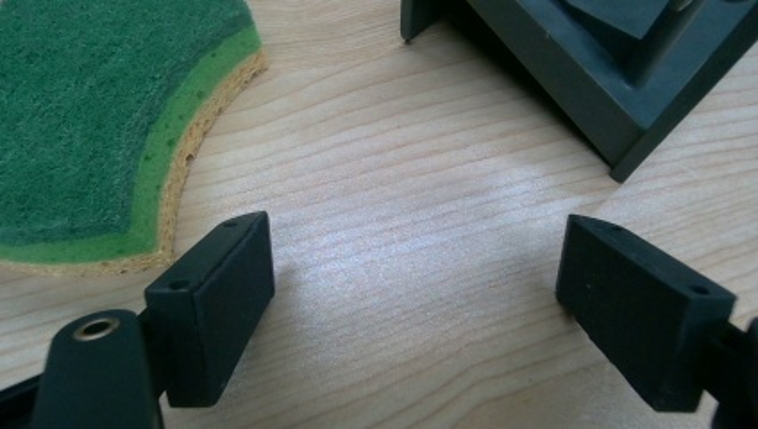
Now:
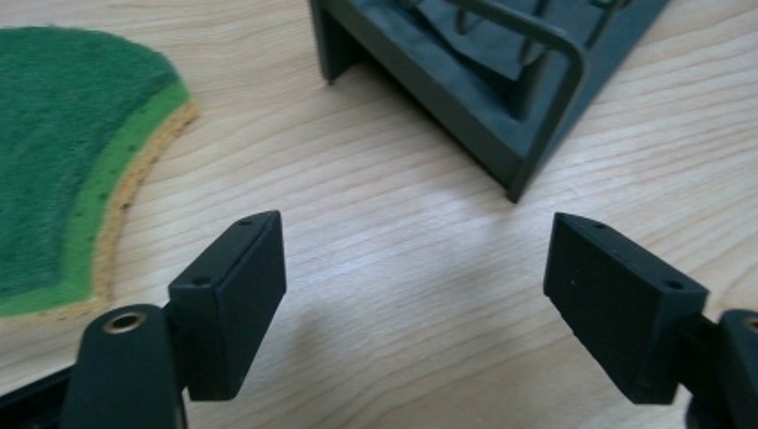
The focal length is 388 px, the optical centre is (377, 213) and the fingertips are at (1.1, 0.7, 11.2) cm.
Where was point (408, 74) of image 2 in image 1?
[512, 27]
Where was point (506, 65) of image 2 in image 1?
[628, 22]
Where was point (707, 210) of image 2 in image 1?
out of view
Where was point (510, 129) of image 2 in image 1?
[626, 96]
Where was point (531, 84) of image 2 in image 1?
[658, 46]
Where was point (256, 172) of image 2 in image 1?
[330, 131]
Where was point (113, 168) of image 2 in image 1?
[181, 114]
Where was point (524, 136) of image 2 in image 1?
[641, 105]
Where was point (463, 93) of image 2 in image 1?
[577, 52]
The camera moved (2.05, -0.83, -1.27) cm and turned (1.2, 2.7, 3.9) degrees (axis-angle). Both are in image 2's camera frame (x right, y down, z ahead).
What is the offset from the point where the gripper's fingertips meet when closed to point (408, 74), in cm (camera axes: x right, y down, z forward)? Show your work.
Match in image 1: (512, 27)
Lens distortion: small
With the camera's turn undone = (512, 27) rotated by (-1.2, -2.7, -3.9) degrees = (478, 32)
Parallax in x = 478 - 408 = 70 px
Pixels from centre = 478 - 377 = 101 px
Depth = (focal length * move right - pixels from centre * move ahead) / parallax = (388 * 2.05 - 101 * (-1.27)) / 70 = (795.4 - (-128.27)) / 70 = 923.67 / 70 = 13.2 cm
Right of the camera = (x - centre x) * depth / focal length = (408 - 377) * 13.2 / 388 = 1.1 cm
Down from the camera = (y - centre y) * depth / focal length = (74 - 213) * 13.2 / 388 = -4.7 cm
From the fingertips = (right, down, depth) - fingertips = (1.1, -4.7, 13.2) - (1.1, 0.7, 11.2) = (0.0, -5.4, 2.0) cm
Between the fingers? no
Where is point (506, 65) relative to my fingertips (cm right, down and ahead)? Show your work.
Match in image 1: (628, 22)
Lens distortion: small
With the camera's turn undone = (628, 22) rotated by (-1.2, -2.7, -3.9) degrees = (588, 22)
Parallax in x = 588 - 506 = 82 px
Pixels from centre = 588 - 377 = 211 px
Depth = (focal length * move right - pixels from centre * move ahead) / parallax = (388 * 2.05 - 211 * (-1.27)) / 82 = (795.4 - (-267.97)) / 82 = 1063.37 / 82 = 13.0 cm
Right of the camera = (x - centre x) * depth / focal length = (506 - 377) * 13.0 / 388 = 4.3 cm
Down from the camera = (y - centre y) * depth / focal length = (65 - 213) * 13.0 / 388 = -5.0 cm
From the fingertips = (right, down, depth) - fingertips = (4.3, -5.0, 13.0) - (1.1, 0.7, 11.2) = (3.2, -5.7, 1.8) cm
Between the fingers? no
